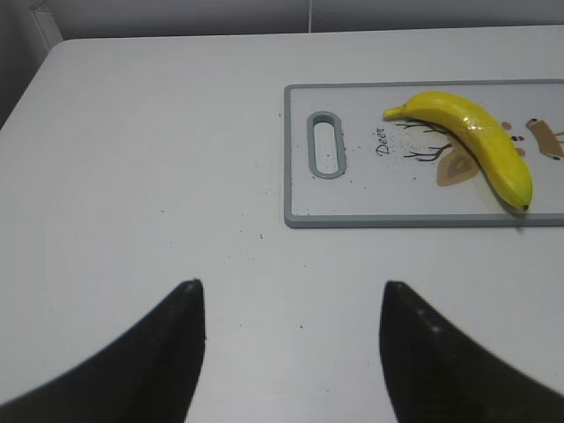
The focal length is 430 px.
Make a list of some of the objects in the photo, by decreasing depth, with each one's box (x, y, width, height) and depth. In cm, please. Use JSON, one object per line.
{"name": "gray cutting board", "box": [285, 80, 279, 147], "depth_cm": 45.2}
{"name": "yellow banana", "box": [383, 92, 150, 119], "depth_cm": 43.6}

